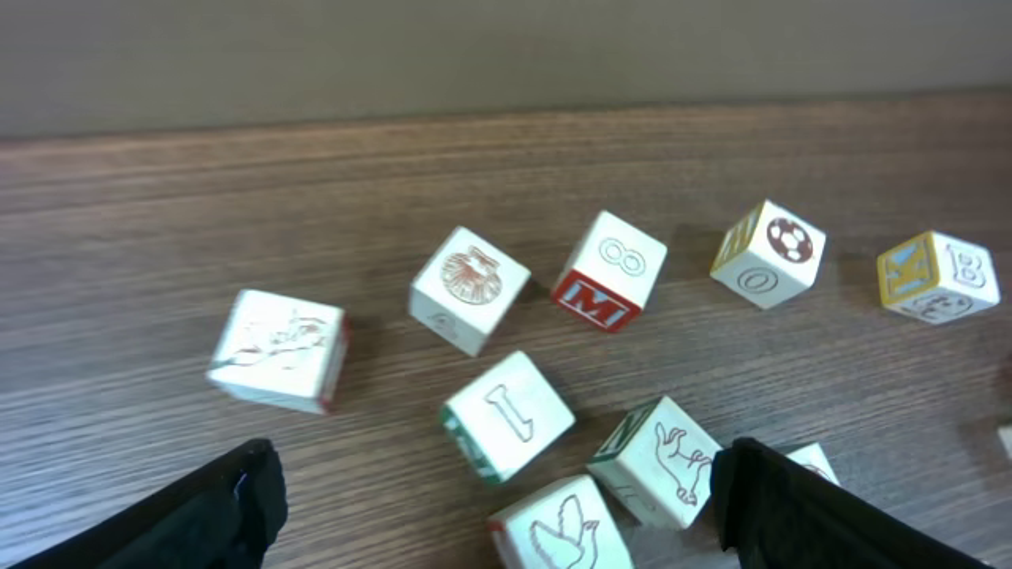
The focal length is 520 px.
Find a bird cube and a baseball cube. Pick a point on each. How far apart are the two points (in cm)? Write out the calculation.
Bird cube: at (503, 416), depth ≈ 16.6 cm
Baseball cube: at (936, 271), depth ≈ 23.2 cm
Difference in the image plane ≈ 20.3 cm
Depth difference = 23.2 - 16.6 = 6.6 cm
Distance = √(difference in the image plane² + depth difference²) = √(20.3² + 6.6²) = 21.3 cm
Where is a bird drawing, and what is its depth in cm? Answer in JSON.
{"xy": [566, 544], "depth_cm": 15.5}
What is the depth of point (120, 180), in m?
0.204
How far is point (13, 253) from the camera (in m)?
0.185
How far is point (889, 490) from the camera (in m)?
0.216
